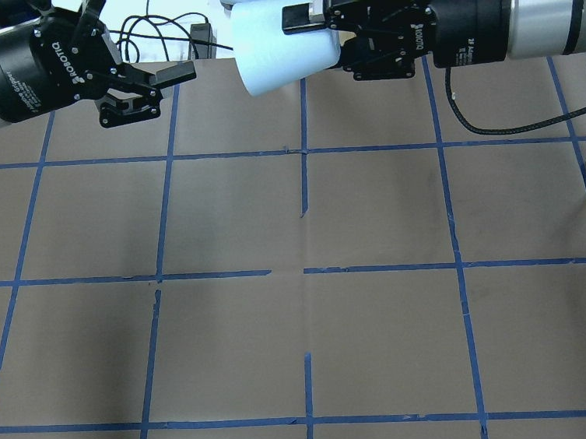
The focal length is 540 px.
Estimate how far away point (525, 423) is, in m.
0.767
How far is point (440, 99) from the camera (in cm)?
101.9
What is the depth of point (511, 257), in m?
0.871
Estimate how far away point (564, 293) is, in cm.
84.2
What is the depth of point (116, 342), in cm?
85.3
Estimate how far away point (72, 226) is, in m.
0.946
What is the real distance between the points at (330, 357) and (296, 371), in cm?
5.6
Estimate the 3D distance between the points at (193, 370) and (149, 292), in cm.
15.5
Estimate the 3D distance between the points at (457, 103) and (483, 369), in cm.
49.4
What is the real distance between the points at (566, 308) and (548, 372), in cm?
10.9
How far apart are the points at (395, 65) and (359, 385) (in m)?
0.459
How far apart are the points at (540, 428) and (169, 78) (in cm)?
66.2
